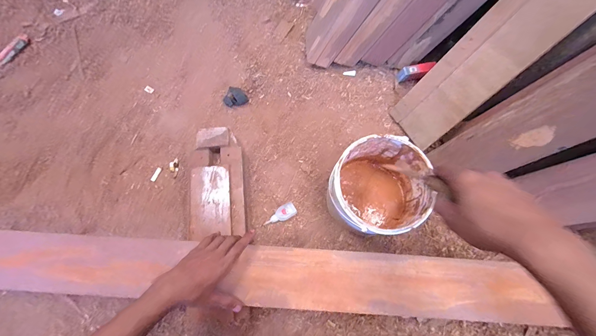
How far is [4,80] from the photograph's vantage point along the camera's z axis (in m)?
0.77

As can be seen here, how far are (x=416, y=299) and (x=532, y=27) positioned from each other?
554mm

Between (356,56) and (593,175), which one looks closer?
(593,175)

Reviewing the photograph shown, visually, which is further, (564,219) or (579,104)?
(564,219)

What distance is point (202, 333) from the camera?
1.772 ft

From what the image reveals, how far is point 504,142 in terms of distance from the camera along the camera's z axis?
48.6cm

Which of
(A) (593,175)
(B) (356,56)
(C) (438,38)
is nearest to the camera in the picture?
(A) (593,175)

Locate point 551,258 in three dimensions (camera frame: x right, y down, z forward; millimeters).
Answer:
(189, 67, 194)

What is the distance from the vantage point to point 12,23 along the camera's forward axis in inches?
32.87

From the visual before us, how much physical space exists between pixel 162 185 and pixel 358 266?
0.51 metres

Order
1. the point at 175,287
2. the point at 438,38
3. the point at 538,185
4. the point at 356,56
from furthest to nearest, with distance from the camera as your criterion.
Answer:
the point at 356,56 > the point at 438,38 > the point at 538,185 > the point at 175,287

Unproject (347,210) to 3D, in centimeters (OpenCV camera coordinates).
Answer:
(8.7, 7.4, 45.8)

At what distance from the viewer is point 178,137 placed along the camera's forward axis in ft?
2.32

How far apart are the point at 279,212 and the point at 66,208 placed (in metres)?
0.53

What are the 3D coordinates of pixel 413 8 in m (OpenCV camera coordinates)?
(0.262, -0.359, 0.587)

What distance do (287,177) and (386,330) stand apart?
0.40 meters

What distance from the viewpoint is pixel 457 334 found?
1.794 ft

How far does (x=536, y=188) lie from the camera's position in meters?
0.49

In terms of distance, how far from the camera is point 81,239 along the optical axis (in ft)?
1.66

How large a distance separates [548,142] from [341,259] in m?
0.40

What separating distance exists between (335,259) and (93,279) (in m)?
0.44

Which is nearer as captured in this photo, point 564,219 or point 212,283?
point 212,283

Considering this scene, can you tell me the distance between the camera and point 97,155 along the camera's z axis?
27.09 inches
